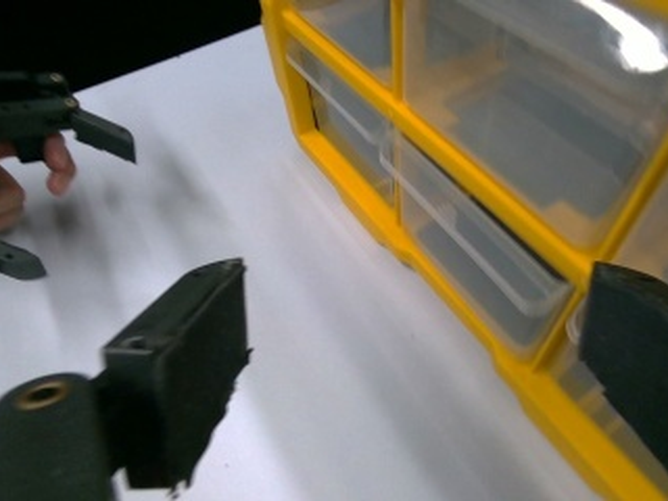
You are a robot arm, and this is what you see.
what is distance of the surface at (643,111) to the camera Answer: 0.107 metres
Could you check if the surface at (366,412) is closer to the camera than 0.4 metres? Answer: yes
